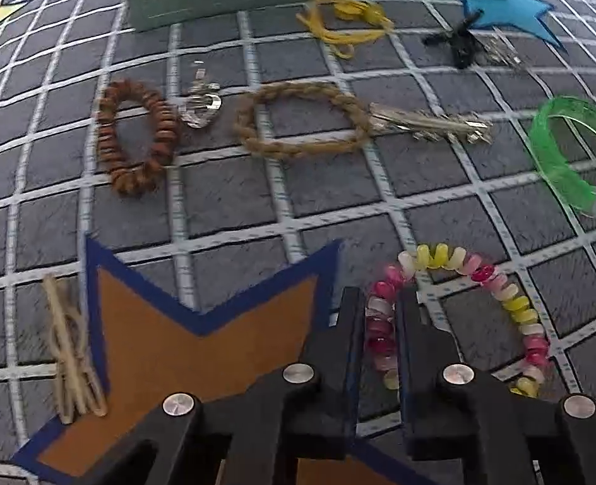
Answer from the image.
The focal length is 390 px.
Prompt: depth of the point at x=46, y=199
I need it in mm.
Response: 157

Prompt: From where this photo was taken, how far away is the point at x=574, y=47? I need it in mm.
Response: 221

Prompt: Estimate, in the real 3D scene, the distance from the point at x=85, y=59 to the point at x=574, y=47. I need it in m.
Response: 0.356

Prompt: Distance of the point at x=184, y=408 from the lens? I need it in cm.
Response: 6.9

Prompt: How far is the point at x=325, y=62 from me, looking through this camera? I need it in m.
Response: 0.196

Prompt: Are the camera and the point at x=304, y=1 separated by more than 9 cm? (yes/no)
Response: yes

